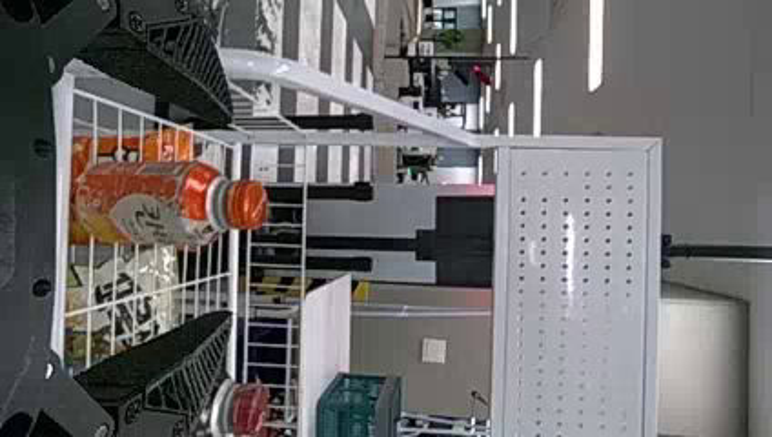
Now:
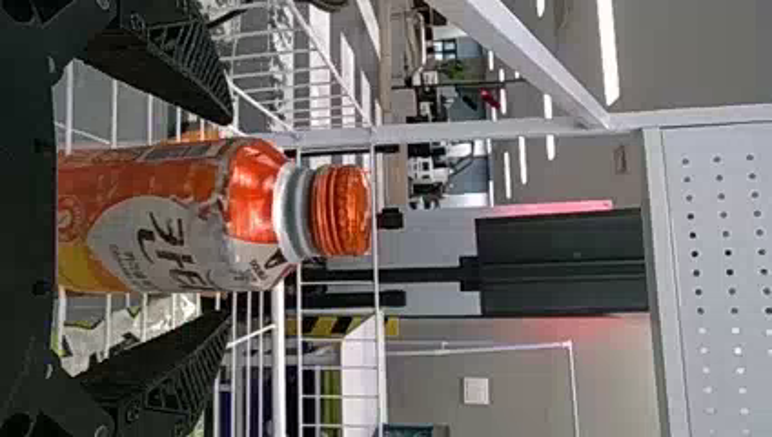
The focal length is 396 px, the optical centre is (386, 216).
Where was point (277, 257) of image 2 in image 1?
[209, 228]
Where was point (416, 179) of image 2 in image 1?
[405, 150]
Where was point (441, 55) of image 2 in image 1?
[440, 24]
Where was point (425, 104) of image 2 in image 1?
[418, 75]
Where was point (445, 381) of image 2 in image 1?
[405, 340]
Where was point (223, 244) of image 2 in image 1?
[180, 220]
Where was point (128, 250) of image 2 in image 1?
[131, 221]
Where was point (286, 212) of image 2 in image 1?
[213, 205]
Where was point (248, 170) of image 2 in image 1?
[195, 181]
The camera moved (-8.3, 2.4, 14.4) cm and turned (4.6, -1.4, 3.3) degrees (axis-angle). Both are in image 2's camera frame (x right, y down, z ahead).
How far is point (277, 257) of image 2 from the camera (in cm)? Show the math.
Same point in image 1: (209, 228)
Lens distortion: small
Corrected for the turn = (209, 228) rotated by (-4.6, 1.4, -3.3) degrees = (221, 270)
Shift in x = 221 - 277 = -56 px
Pixels from centre = 221 - 386 = -165 px
Depth = (focal length * move right - pixels from centre * move ahead) / shift = (396 * (-8.3) - (-165) * 14.4) / (-56) = (-3286.8 - (-2376)) / (-56) = -910.8 / (-56) = 16.3 cm
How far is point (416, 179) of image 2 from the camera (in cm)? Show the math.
Same point in image 1: (405, 150)
Lens distortion: small
Corrected for the turn = (405, 150) rotated by (-4.6, 1.4, -3.3) degrees = (412, 181)
Shift in x = 412 - 416 = -4 px, too small to triangulate
Depth by eye: about 790.6 cm
